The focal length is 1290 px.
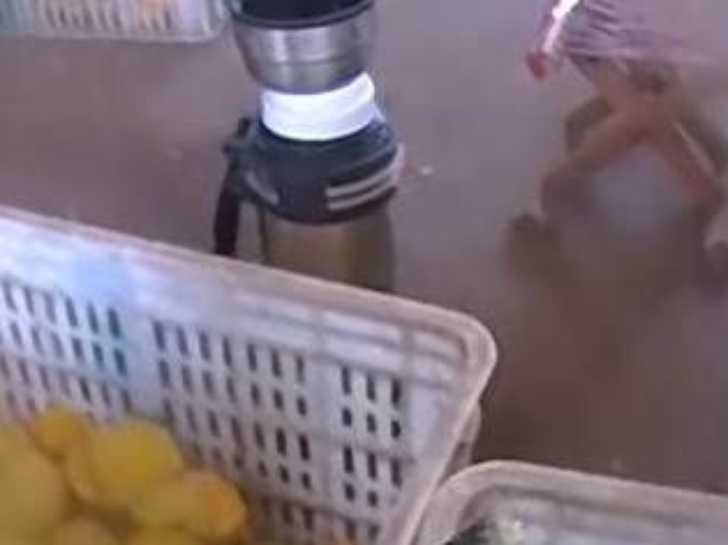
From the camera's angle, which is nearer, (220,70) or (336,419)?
(336,419)

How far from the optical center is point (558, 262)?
129.8 cm

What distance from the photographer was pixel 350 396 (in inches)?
34.31

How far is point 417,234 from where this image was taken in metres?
1.359

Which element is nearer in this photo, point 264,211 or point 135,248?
point 135,248

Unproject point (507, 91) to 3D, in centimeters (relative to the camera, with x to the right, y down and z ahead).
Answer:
(18.6, -23.5, 166.1)

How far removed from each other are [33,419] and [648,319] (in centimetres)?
56.6

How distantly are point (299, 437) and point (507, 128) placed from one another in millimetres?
859

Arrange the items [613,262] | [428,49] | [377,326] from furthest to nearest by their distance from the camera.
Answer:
1. [428,49]
2. [613,262]
3. [377,326]

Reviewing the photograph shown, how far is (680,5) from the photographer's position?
1307 mm

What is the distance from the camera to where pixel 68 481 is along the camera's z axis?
964 millimetres

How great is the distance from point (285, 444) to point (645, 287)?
0.489 m

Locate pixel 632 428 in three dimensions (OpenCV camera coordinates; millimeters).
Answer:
(223, 130, 1071)

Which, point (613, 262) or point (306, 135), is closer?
point (306, 135)

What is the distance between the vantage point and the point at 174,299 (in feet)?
2.902

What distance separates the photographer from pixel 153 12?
1.674m

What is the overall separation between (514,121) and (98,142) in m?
0.530

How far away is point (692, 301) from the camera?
1244mm

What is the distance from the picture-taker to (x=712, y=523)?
683 mm

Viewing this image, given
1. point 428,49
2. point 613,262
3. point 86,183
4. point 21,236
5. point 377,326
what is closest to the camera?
point 377,326

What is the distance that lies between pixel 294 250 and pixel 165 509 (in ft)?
0.685

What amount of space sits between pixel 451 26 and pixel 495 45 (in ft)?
0.198

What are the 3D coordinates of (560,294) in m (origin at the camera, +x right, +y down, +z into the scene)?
(0.191, 0.021, 1.253)
